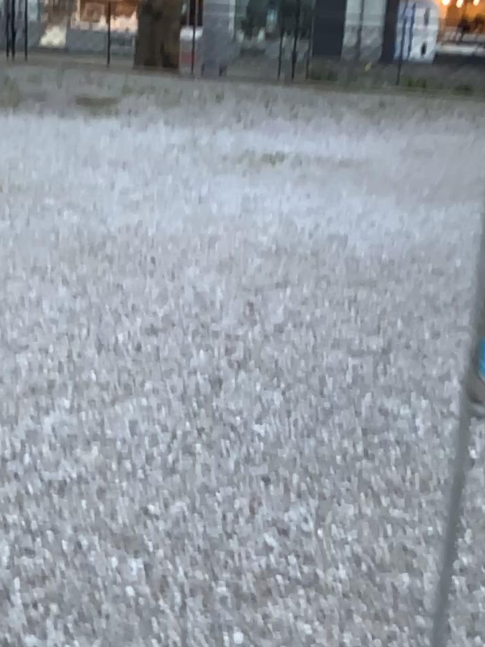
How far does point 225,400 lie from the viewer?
4019 millimetres

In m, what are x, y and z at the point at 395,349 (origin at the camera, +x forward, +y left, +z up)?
(4.63, -0.67, -0.11)

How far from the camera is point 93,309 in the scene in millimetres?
4983

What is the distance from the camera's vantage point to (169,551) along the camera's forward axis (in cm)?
296

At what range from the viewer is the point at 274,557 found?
2966mm

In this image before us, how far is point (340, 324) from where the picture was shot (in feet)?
16.2

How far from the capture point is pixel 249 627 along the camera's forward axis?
8.68ft

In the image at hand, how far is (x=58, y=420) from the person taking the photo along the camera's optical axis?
12.4ft

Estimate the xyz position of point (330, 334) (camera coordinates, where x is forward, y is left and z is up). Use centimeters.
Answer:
(480, -40, -5)

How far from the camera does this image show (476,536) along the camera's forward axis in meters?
3.13

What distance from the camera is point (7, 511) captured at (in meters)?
3.13
